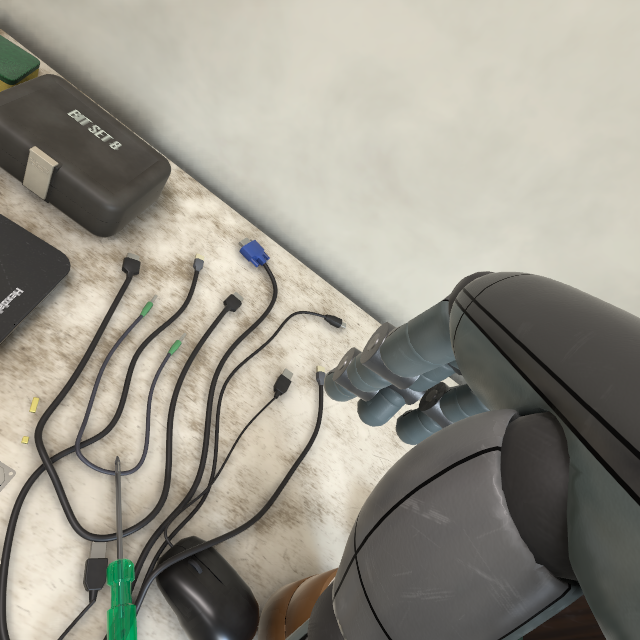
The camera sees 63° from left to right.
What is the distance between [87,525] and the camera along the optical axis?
1.410ft

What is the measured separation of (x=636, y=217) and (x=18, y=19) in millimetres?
810

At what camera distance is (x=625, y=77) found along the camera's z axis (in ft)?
1.679

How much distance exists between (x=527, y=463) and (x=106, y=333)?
514 mm

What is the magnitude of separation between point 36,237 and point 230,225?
0.256 m

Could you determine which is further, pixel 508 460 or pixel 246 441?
pixel 246 441

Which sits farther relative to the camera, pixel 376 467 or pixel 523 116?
pixel 376 467

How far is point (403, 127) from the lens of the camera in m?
0.611

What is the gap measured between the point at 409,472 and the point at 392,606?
23 mm

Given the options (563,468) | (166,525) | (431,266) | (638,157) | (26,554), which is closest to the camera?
(563,468)

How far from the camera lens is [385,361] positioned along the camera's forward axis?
0.184 meters

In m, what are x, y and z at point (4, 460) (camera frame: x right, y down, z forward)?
(-0.256, 0.114, 0.422)

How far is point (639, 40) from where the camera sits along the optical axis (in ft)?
1.609

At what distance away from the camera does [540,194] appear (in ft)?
1.997

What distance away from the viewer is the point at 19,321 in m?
0.470

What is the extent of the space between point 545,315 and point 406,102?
55.1 centimetres

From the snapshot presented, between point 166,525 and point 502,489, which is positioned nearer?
point 502,489

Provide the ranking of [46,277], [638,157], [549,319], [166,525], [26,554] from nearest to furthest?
[549,319] → [26,554] → [166,525] → [46,277] → [638,157]

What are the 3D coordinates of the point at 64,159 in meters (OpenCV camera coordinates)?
(-0.268, -0.169, 0.545)

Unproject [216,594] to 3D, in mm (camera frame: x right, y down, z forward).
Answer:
(-85, 224, 424)

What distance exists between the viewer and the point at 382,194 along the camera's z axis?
26.47 inches

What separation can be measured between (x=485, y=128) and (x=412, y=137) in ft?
0.271

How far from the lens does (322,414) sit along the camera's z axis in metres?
0.629
